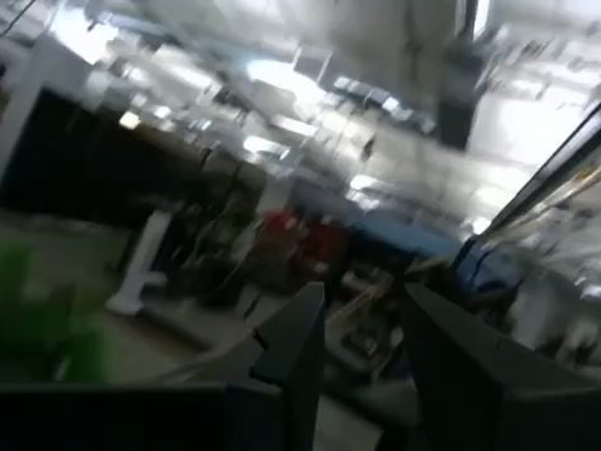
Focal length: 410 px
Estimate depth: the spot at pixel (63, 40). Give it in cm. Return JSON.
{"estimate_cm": 492.5}

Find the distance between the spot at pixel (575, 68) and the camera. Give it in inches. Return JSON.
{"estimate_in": 124.2}

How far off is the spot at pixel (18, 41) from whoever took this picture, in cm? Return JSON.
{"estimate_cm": 481.4}

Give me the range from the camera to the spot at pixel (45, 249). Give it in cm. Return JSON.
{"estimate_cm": 428.4}

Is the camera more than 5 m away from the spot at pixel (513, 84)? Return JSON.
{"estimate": false}

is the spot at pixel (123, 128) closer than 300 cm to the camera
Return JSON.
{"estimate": false}

